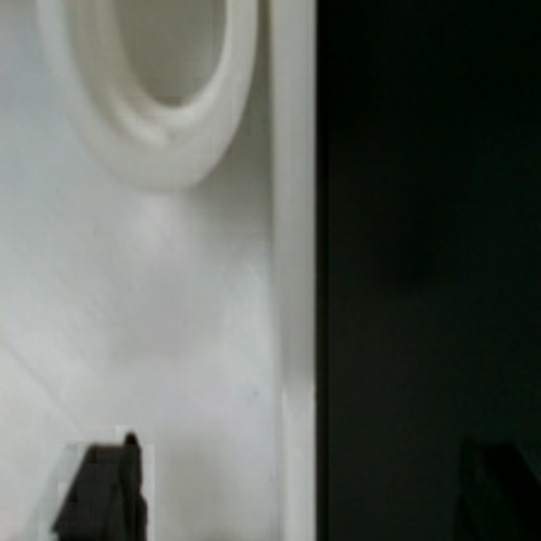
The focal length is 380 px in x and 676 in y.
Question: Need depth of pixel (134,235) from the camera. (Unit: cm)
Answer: 9.6 centimetres.

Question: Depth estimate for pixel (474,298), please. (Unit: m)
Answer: 0.108 metres.

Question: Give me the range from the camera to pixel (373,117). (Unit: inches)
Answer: 3.8 inches.

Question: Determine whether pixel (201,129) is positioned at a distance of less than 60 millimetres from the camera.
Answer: No.

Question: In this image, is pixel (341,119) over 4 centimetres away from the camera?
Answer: Yes.

